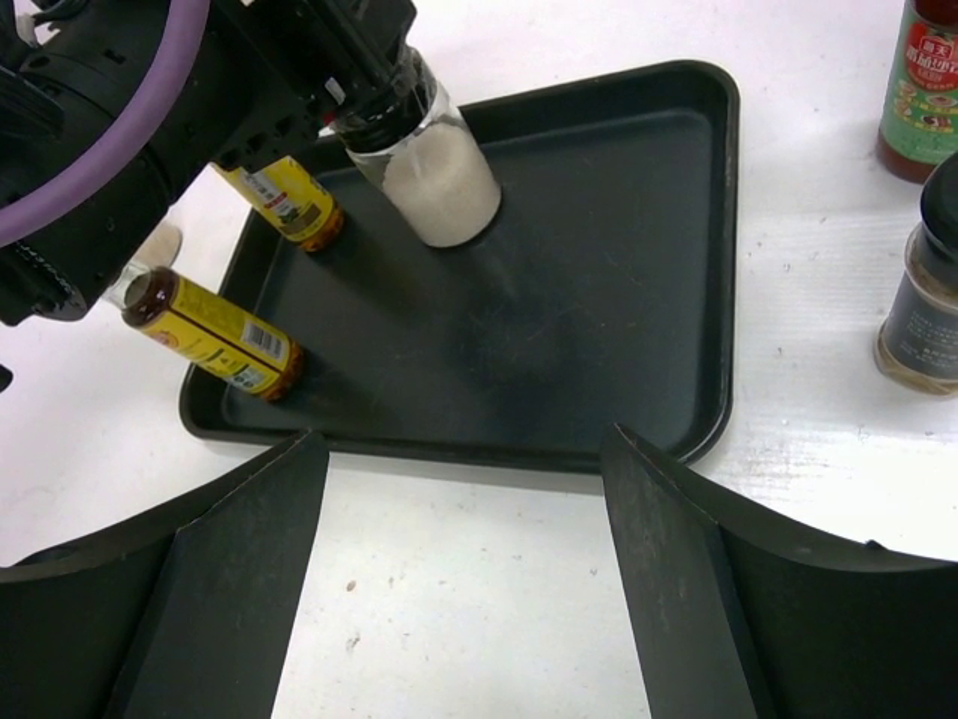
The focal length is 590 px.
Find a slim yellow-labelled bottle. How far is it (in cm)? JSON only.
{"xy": [190, 321], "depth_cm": 31.5}
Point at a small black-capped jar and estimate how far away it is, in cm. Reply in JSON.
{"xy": [916, 348], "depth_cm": 21.4}
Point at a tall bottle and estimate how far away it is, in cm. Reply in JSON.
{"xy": [919, 120], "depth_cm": 24.3}
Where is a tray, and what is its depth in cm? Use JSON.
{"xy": [494, 351], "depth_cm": 33.0}
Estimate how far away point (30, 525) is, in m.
0.443
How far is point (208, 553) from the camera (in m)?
0.087
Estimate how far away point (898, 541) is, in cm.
22.1
